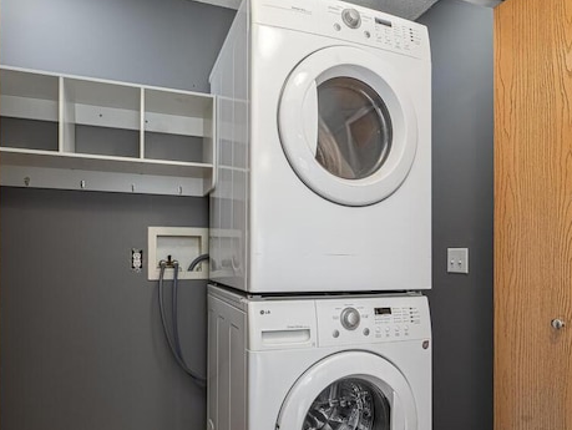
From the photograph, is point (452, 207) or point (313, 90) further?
point (452, 207)

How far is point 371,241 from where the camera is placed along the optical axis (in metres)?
1.42

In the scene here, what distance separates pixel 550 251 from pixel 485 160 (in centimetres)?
68

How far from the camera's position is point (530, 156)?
1.39 meters

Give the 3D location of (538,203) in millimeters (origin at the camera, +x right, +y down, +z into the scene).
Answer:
(799, -32, 1347)

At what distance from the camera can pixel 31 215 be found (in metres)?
1.79

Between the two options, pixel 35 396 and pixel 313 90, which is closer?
pixel 313 90

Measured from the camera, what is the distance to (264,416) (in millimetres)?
1181

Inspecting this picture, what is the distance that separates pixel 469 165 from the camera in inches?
77.3

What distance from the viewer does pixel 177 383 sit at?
195 cm

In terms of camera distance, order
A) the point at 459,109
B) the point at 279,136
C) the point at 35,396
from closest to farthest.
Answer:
the point at 279,136
the point at 35,396
the point at 459,109

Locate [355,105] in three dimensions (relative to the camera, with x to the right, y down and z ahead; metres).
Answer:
(0.24, -0.38, 1.51)

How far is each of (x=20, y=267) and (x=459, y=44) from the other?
2.26 metres

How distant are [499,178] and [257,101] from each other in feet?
2.93

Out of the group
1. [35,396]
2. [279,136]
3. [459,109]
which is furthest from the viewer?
[459,109]

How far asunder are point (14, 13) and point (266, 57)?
1.29 m

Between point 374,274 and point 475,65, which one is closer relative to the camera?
point 374,274

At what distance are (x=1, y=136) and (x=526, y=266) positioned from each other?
2120 millimetres

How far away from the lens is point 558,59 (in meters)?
1.32

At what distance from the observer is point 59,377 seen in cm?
177

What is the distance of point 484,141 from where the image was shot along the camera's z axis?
190 centimetres

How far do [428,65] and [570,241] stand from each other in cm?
77

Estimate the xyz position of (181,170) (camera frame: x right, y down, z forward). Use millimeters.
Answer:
(-478, -201, 1893)
